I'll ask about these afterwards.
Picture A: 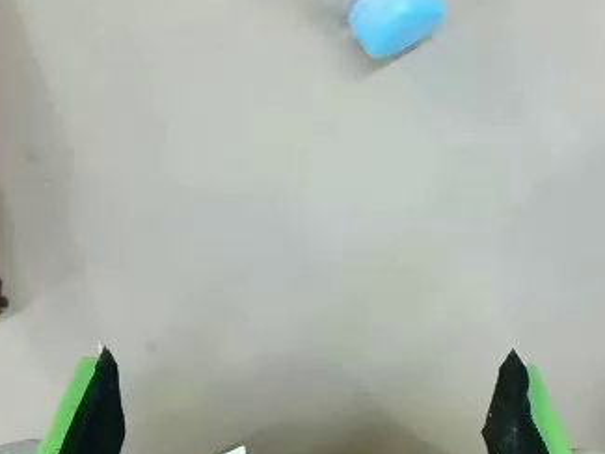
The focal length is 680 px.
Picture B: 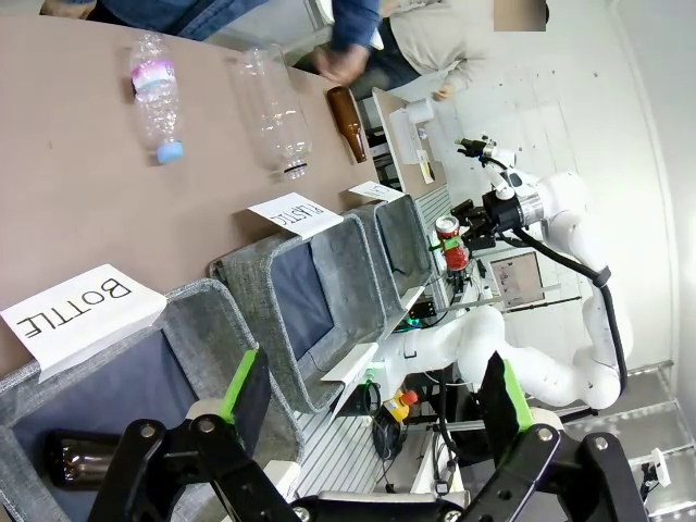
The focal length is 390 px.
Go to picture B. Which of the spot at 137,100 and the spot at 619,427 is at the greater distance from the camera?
spot at 619,427
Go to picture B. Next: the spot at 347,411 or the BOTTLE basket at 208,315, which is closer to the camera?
BOTTLE basket at 208,315
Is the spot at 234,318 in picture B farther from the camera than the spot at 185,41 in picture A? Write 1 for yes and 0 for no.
1
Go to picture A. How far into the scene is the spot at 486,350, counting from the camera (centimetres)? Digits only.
23.6
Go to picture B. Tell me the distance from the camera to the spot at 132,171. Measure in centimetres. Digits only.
40.3
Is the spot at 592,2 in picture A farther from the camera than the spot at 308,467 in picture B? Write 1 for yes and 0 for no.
0
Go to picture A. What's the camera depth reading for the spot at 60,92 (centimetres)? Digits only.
25.6
